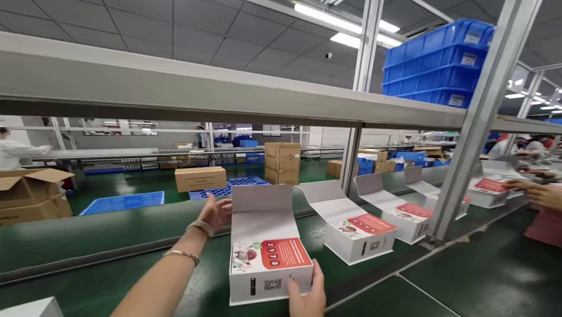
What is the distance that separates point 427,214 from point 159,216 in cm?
97.6

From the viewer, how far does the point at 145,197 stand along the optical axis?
134.0 centimetres

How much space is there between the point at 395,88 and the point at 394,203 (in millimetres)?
500

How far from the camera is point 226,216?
18.37 inches

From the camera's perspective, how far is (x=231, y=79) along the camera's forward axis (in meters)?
0.194

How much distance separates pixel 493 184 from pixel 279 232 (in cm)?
117.4

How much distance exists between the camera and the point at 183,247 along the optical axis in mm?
313

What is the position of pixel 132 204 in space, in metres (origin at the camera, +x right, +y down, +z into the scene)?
(-1.085, 0.442, 1.289)

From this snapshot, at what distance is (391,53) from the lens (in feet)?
1.868

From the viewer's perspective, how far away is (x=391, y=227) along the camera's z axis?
19.88 inches

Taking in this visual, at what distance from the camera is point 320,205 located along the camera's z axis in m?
0.615

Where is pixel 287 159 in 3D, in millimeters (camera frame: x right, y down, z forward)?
(92, 19, 2793)

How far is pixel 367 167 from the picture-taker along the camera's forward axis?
12.571 ft

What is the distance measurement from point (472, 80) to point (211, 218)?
2.428 ft

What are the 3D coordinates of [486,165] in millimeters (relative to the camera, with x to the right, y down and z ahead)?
(3672, 167, 3438)

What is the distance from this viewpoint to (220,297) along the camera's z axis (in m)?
0.375
